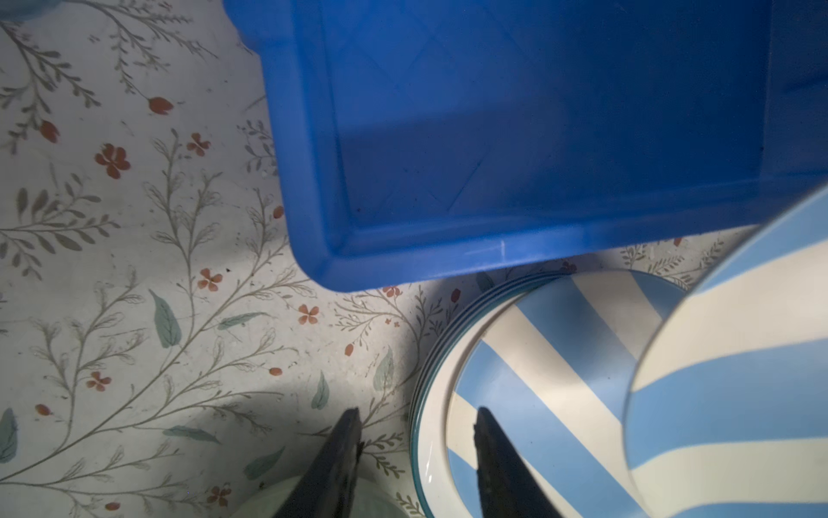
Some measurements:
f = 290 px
What is the lateral distance, with direction, from the gripper tips to the striped plate seen at <726, 421> in centimetres?

10.6 to the right

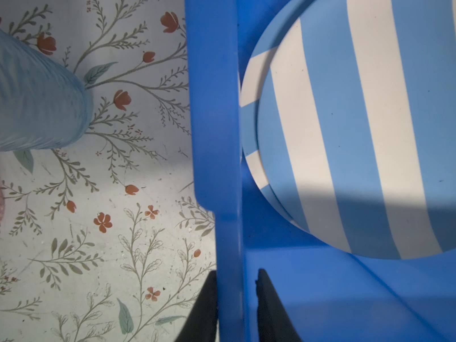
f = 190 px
What is the lateral distance, with direction, from the gripper tips to the striped plate seen at <383, 116> in centimetres?

11.5 to the right

